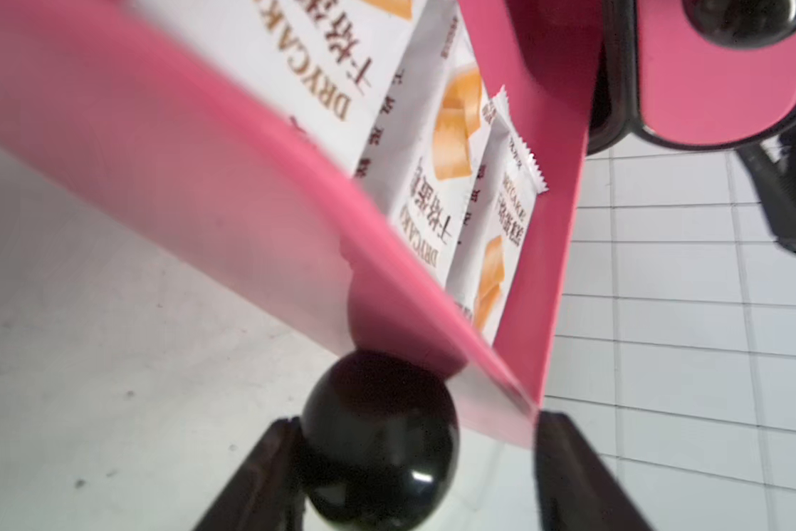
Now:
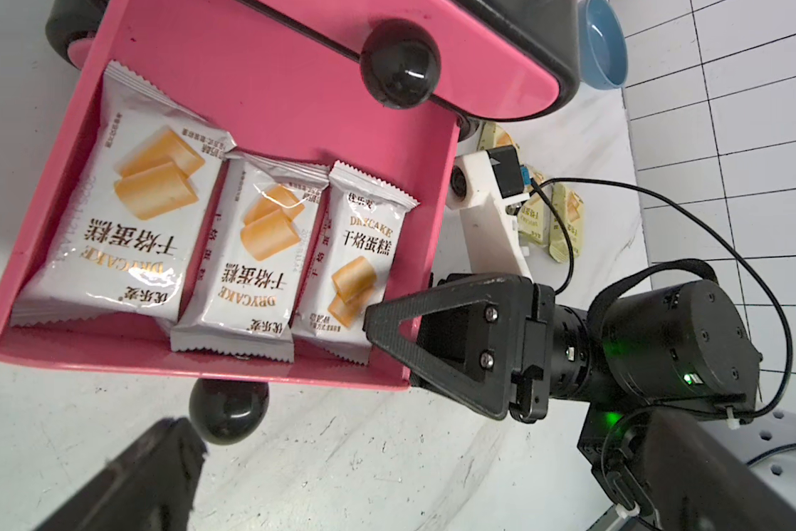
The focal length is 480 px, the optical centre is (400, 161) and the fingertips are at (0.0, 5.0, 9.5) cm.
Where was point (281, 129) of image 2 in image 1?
[464, 4]
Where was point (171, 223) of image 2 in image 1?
[374, 32]
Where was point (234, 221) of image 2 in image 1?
[435, 88]
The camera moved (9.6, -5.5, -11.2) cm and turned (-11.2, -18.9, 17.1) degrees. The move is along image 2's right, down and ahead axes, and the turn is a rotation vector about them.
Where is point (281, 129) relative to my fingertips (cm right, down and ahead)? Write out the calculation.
In image 1: (464, 4)
Lens distortion: small
With the camera's turn undone = (464, 4) rotated by (11.2, 18.9, -17.1) degrees = (575, -170)
Parallax in y = -170 - 129 = -299 px
Pixels from centre = -170 - 161 = -331 px
Depth = (focal length · move down - pixels from centre · move ahead) / parallax = (480 · (-5.5) - (-331) · (-11.2)) / (-299) = (-2640 - 3707.2) / (-299) = -6347.2 / (-299) = 21.2 cm
Right of the camera = (x - centre x) · depth / focal length = (281 - 400) · 21.2 / 480 = -5.3 cm
Down from the camera = (y - centre y) · depth / focal length = (129 - 161) · 21.2 / 480 = -1.4 cm
Offset = (right, down, depth) - fingertips = (-5.3, -1.4, 21.2) - (0.0, 5.0, 9.5) = (-5.3, -6.4, 11.7) cm
If I closed now, would that point be between the fingertips? no
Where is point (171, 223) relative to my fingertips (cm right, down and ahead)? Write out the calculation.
In image 1: (374, 32)
Lens distortion: small
With the camera's turn undone = (374, 32) rotated by (11.2, 18.9, -17.1) degrees = (481, -89)
Parallax in y = -89 - 223 = -312 px
Pixels from centre = -89 - 161 = -250 px
Depth = (focal length · move down - pixels from centre · move ahead) / parallax = (480 · (-5.5) - (-250) · (-11.2)) / (-312) = (-2640 - 2800) / (-312) = -5440 / (-312) = 17.4 cm
Right of the camera ≈ -8.4 cm
Down from the camera ≈ 2.1 cm
Offset = (right, down, depth) - fingertips = (-8.4, 2.1, 17.4) - (0.0, 5.0, 9.5) = (-8.4, -2.9, 7.9) cm
If I closed now, would that point be between the fingertips? no
